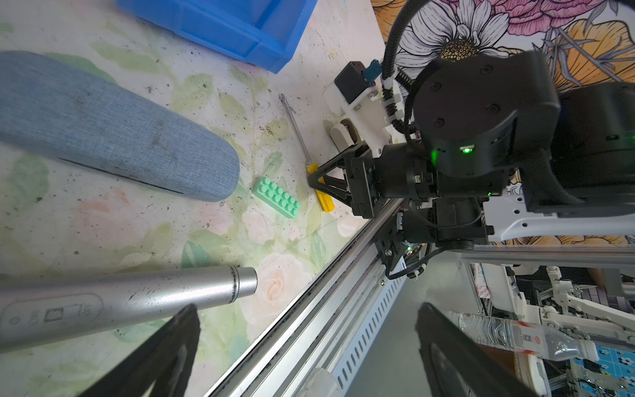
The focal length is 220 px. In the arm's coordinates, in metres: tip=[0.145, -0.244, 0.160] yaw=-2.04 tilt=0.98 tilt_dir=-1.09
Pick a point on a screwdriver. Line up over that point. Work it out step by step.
Screwdriver: pixel (325, 199)
Where the gripper would land: (215, 293)
Error right in the picture: about 0.143 m
Error up in the picture: about 0.101 m
Picture right, in the arm's axes = (cos(yaw), sin(yaw)) = (cos(-2.04), sin(-2.04)) = (-0.452, -0.892)
Picture up, in the arm's axes = (-sin(yaw), cos(yaw)) = (0.892, -0.452)
Move = error right * picture right + error up * picture up = 0.143 * (-0.452, -0.892) + 0.101 * (0.892, -0.452) = (0.025, -0.173) m
Target = tip + move = (0.145, -0.244) + (0.025, -0.173) = (0.170, -0.417) m
Distance to move = sqrt(0.025^2 + (-0.173)^2) = 0.175 m
Already lined up (within 0.02 m)? 0.175 >= 0.02, so no
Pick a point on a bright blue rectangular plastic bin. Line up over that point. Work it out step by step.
Bright blue rectangular plastic bin: pixel (254, 30)
Where the gripper would land: (215, 293)
Error right in the picture: about 0.003 m
Error up in the picture: about 0.231 m
Picture right, in the arm's axes = (cos(yaw), sin(yaw)) = (cos(-2.04), sin(-2.04)) = (-0.452, -0.892)
Picture up, in the arm's axes = (-sin(yaw), cos(yaw)) = (0.892, -0.452)
Move = error right * picture right + error up * picture up = 0.003 * (-0.452, -0.892) + 0.231 * (0.892, -0.452) = (0.205, -0.107) m
Target = tip + move = (0.145, -0.244) + (0.205, -0.107) = (0.350, -0.351) m
Distance to move = sqrt(0.205^2 + (-0.107)^2) = 0.231 m
Already lined up (within 0.02 m)? 0.231 >= 0.02, so no
